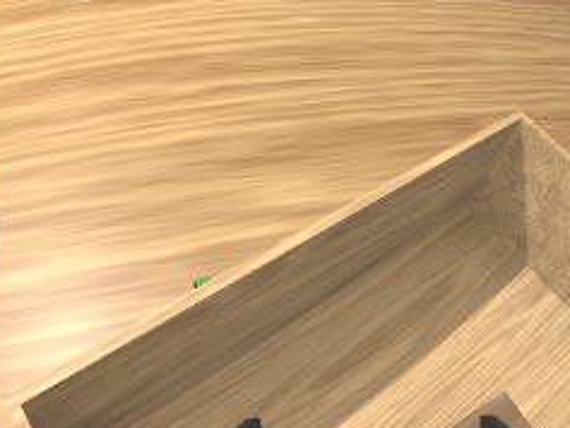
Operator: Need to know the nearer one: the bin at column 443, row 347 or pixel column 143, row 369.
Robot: The closer one is pixel column 143, row 369.
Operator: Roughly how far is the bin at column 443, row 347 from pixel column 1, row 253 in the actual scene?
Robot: About 224 millimetres.
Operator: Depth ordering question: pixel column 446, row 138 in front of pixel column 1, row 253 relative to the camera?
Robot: No
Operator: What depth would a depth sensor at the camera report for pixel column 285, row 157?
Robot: Estimated at 288 millimetres.
